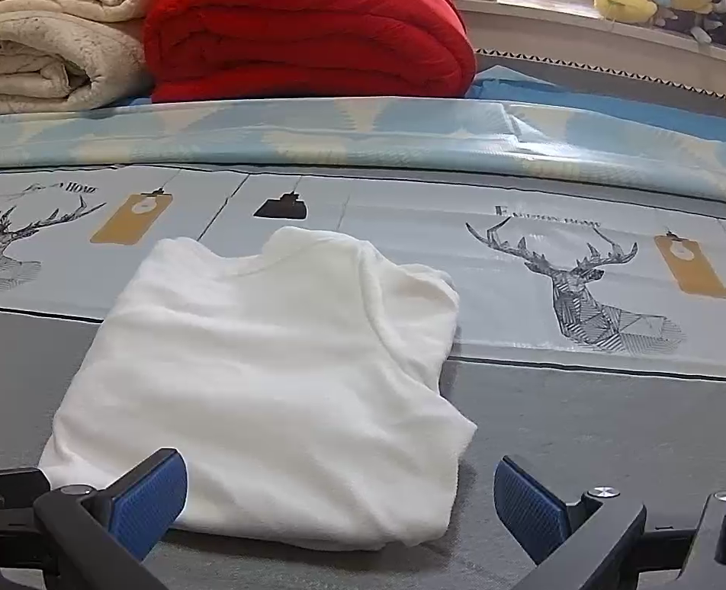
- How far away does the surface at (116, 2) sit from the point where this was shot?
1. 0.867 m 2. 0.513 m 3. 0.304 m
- 1
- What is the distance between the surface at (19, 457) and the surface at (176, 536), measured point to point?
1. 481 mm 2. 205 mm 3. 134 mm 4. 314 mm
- 3
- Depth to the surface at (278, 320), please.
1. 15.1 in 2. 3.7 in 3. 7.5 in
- 1
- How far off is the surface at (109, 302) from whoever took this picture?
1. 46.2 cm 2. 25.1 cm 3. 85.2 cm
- 1
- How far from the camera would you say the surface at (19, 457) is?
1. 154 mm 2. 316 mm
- 2
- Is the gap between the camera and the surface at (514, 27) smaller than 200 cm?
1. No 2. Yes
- 2
